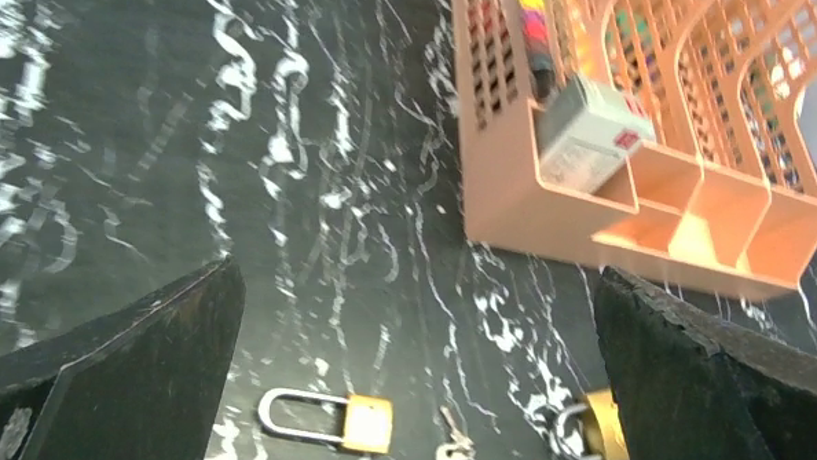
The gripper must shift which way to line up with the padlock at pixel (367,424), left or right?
left
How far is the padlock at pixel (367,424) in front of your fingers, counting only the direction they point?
3.4 cm
